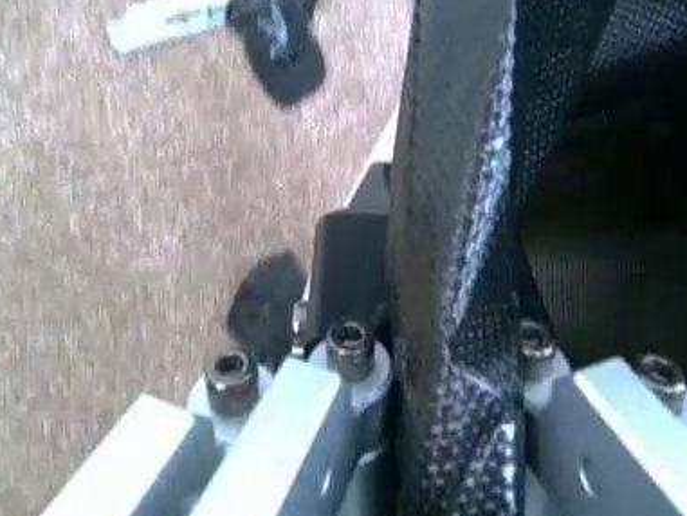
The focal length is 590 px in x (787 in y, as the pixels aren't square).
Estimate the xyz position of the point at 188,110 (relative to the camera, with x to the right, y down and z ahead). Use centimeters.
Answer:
(-11.3, -8.1, 43.0)

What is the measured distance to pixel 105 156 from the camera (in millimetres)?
397

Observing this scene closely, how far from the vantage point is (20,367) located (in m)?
0.342

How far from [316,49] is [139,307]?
0.705 feet

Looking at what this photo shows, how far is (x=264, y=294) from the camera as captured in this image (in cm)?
40.9

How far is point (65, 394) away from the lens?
0.346 meters

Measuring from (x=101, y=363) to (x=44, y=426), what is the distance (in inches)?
1.54

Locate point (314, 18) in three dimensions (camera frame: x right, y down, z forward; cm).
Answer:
(-2.3, -15.2, 49.1)

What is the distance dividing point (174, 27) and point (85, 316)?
7.03 inches

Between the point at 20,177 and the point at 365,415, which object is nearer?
the point at 365,415

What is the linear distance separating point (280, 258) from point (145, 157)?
10.8 centimetres

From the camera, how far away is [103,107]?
405 mm

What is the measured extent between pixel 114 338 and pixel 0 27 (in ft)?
0.584

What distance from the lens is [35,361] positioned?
34.5cm

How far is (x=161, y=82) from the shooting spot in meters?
0.427

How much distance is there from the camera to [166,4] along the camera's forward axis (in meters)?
0.441

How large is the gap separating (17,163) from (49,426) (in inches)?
5.03

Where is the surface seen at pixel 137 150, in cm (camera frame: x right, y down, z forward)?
(-14.1, -5.6, 40.7)

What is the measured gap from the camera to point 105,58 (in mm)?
414
